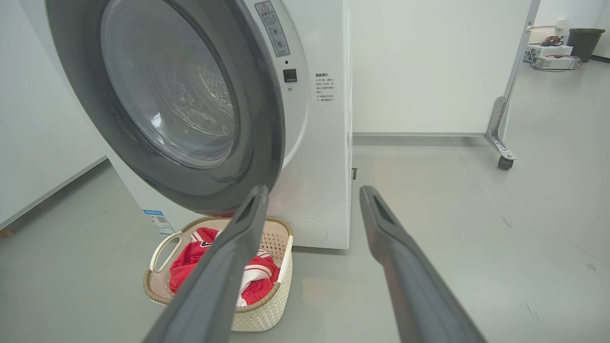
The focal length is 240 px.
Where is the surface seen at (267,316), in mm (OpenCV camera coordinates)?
(-74, 251, 455)

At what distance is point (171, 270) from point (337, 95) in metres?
0.473

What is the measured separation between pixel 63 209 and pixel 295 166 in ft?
3.770

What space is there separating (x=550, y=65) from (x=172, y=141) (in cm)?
302.5

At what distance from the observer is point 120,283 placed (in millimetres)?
631

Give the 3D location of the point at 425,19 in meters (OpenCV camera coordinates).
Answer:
(0.407, -0.574, 0.764)

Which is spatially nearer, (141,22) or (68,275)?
(141,22)

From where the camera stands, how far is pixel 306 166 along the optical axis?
0.477m

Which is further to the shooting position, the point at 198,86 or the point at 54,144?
the point at 54,144

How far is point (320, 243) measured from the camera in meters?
0.618

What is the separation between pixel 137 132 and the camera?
49.7 cm

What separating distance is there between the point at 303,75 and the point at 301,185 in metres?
0.218

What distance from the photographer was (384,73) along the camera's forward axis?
887mm

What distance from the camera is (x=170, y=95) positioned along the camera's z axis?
1.596 ft

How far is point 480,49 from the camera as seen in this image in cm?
78.2

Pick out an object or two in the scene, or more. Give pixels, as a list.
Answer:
- bin (579,43)

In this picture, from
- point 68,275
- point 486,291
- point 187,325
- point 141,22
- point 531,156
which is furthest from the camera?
point 531,156

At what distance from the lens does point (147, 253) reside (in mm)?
711
